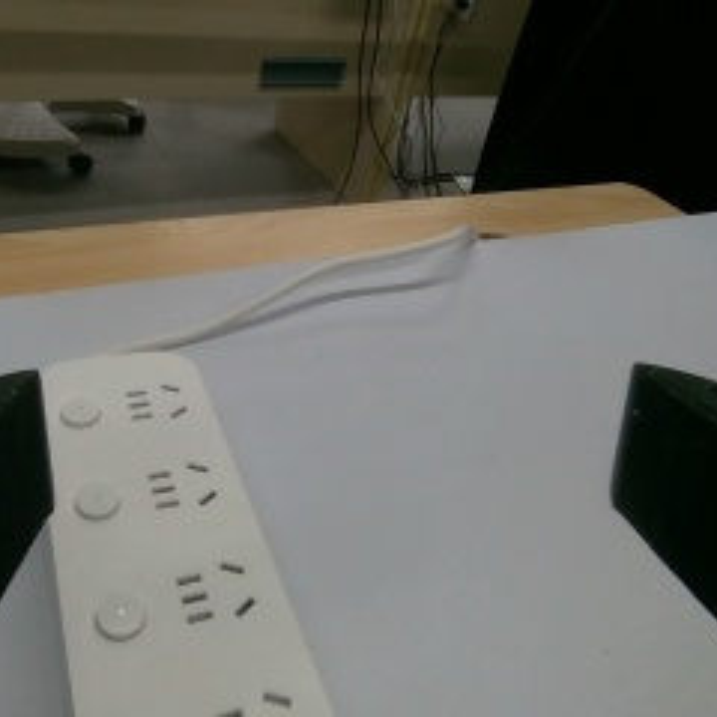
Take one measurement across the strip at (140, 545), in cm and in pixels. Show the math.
True size ~ 6.6 cm
Opposite edges: (55, 556), (260, 530)
Size in pixels = sqrt((260 - 55)**2 + (556 - 530)**2) = 207 px
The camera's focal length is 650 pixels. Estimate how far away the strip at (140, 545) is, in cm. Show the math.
Depth = focal length * true size / size in pixels = 650 * 6.6 / 207 = 20.7 cm
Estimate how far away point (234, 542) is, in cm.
21.5
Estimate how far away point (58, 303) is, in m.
0.345
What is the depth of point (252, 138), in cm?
215.5
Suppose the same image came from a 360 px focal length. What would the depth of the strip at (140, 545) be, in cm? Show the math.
Depth = focal length * true size / size in pixels = 360 * 6.6 / 207 = 11.5 cm
